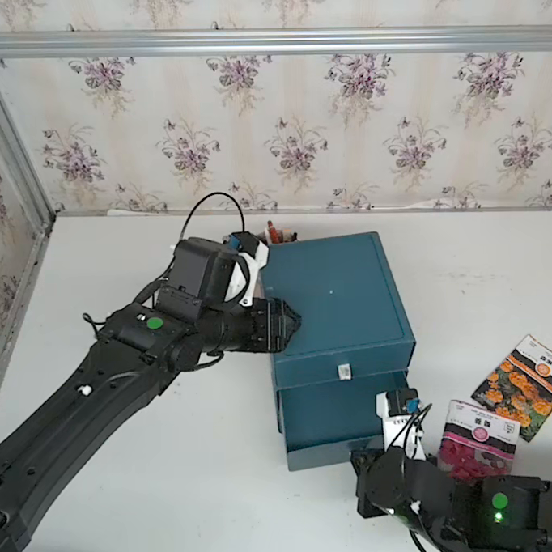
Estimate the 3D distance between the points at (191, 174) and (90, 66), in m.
0.273
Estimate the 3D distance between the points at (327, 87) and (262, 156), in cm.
19.4
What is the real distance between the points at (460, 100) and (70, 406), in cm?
87.7
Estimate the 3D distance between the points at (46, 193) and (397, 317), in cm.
80.7
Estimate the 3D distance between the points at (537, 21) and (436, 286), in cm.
48.4
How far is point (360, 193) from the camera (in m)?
1.240
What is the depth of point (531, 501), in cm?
55.0
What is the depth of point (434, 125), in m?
1.129
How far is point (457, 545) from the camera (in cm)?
56.3
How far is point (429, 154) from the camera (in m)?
1.177
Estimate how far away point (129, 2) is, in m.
0.931
